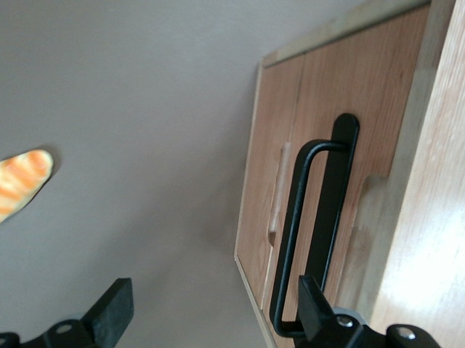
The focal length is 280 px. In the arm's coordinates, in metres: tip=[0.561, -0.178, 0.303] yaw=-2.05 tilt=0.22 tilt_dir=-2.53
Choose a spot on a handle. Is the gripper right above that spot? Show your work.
Handle: pixel (293, 225)
Spot straight below the gripper: (188, 162)
Gap right in the image ≈ 0.067 m
Gap up in the image ≈ 0.002 m
Image right, in the arm's axes = (cos(yaw), sin(yaw)) = (cos(-2.05), sin(-2.05)) = (-0.461, -0.887)
Image up, in the arm's axes = (-sin(yaw), cos(yaw)) = (0.887, -0.461)
Move = gap right * image right + gap up * image up = 0.067 * (-0.461, -0.887) + 0.002 * (0.887, -0.461) = (-0.029, -0.060) m
Goal = tip + move = (0.561, -0.178) + (-0.029, -0.060) = (0.532, -0.238) m
Length of the move = sqrt((-0.029)^2 + (-0.060)^2) = 0.067 m
Lined up (within 0.02 m)? 0.067 >= 0.02, so no
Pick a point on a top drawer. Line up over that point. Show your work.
Top drawer: pixel (374, 94)
Spot straight below the gripper: (188, 162)
Gap right in the image ≈ 0.109 m
Gap up in the image ≈ 0.097 m
Image right, in the arm's axes = (cos(yaw), sin(yaw)) = (cos(-2.05), sin(-2.05)) = (-0.461, -0.887)
Image up, in the arm's axes = (-sin(yaw), cos(yaw)) = (0.887, -0.461)
Move = gap right * image right + gap up * image up = 0.109 * (-0.461, -0.887) + 0.097 * (0.887, -0.461) = (0.036, -0.141) m
Goal = tip + move = (0.561, -0.178) + (0.036, -0.141) = (0.597, -0.319) m
Length of the move = sqrt(0.036^2 + (-0.141)^2) = 0.146 m
Lined up to begin with (within 0.02 m)? 0.146 >= 0.02, so no
